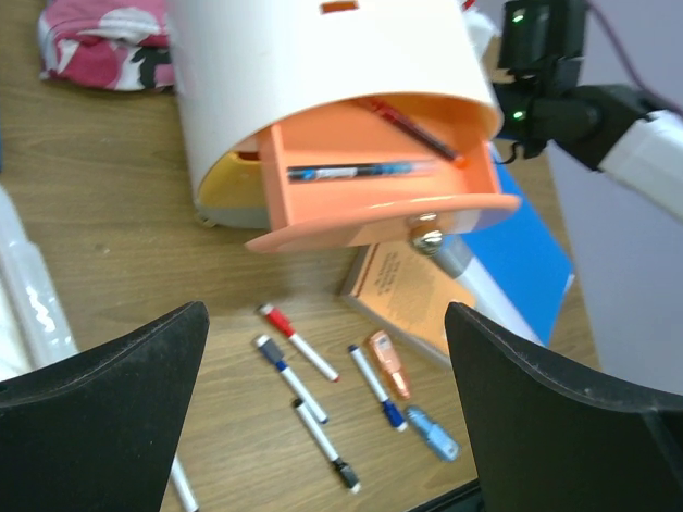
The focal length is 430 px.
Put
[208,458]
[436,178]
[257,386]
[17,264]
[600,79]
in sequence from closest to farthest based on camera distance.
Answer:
[17,264], [436,178], [208,458], [257,386], [600,79]

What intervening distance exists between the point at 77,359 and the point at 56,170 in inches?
13.29

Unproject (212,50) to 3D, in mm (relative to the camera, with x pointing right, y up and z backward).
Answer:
(-80, 127, -263)

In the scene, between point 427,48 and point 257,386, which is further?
point 257,386

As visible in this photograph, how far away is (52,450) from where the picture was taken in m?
0.072

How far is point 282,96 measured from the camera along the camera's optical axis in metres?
0.234

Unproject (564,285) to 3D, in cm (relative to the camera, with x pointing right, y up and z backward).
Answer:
(37.5, -4.9, -70.8)

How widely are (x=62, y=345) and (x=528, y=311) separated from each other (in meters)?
0.582

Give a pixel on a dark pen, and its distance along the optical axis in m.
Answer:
(351, 172), 0.286 m

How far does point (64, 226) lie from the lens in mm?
353

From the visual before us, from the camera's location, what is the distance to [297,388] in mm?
420

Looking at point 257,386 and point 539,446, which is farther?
point 257,386

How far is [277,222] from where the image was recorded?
248 mm

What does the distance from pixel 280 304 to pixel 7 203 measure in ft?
0.810

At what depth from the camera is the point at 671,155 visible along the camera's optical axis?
32.4 cm

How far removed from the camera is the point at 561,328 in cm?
69.3

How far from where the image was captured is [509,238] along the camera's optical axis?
2.140ft

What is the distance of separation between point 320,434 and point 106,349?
358 mm

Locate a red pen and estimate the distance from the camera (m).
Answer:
[410,124], 0.327 m
